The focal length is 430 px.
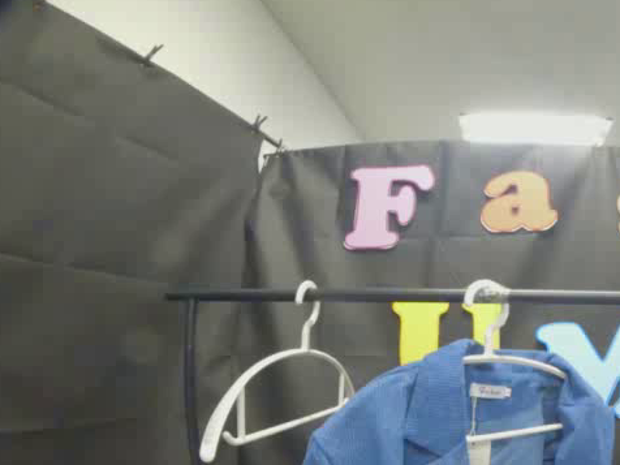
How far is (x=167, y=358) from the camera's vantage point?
46.02 inches

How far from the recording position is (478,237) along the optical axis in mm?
1291

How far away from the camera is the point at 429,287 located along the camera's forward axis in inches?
51.39

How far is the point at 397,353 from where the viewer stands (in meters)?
1.231

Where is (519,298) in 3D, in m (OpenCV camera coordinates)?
(0.253, 0.089, 0.453)

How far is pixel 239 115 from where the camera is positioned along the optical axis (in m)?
1.746

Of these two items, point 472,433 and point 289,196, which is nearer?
point 472,433

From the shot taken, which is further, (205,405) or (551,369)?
(205,405)

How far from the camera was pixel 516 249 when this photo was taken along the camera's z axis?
1206 millimetres

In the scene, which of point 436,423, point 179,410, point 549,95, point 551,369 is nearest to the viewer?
point 436,423

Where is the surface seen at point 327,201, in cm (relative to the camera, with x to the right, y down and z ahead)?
(6.1, -13.1, 157.1)

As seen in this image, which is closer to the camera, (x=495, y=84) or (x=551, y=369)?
(x=551, y=369)

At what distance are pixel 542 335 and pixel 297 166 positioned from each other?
1160 mm

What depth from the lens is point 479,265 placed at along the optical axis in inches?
49.17

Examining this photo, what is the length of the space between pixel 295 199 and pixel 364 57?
1.885 meters

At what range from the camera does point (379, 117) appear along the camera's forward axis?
3.544 metres

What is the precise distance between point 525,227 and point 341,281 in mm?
652

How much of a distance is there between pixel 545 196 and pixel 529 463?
1.080 meters

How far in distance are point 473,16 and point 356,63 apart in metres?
0.988

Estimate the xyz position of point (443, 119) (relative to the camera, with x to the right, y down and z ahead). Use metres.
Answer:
(1.026, -1.118, 3.312)

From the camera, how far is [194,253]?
1388mm

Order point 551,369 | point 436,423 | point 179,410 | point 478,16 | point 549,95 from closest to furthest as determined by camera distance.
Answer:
point 436,423 → point 551,369 → point 179,410 → point 478,16 → point 549,95

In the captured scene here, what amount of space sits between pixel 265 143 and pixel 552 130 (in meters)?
2.262
